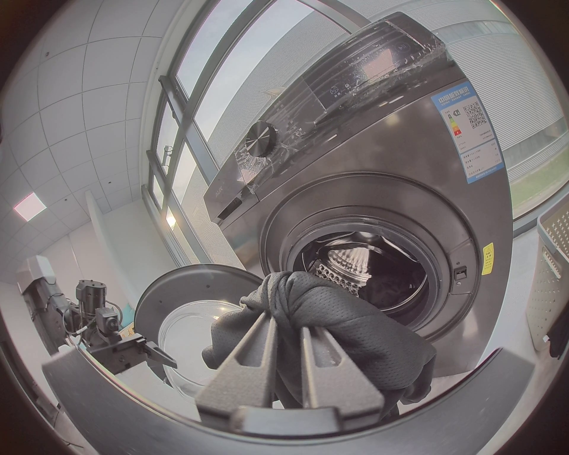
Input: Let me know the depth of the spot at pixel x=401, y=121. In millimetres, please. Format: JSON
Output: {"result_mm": 129}
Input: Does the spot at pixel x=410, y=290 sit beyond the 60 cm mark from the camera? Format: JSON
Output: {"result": false}
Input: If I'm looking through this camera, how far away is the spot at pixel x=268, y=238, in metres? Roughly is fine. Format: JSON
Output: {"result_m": 0.34}
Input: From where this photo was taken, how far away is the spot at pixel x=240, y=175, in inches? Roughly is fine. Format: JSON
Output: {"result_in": 12}
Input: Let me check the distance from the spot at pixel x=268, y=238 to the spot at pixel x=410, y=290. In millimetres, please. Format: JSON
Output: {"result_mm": 425}
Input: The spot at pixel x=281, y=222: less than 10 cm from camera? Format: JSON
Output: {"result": false}
